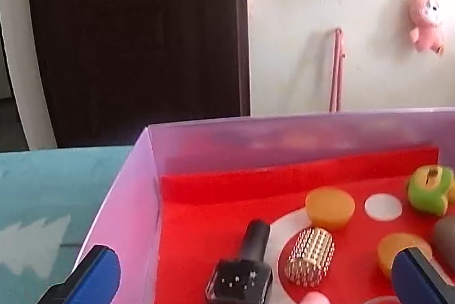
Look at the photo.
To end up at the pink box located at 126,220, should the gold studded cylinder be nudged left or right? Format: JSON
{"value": "left"}
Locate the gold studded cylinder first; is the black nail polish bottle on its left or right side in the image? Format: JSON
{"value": "left"}
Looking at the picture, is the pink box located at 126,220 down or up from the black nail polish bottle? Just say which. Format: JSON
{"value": "up"}
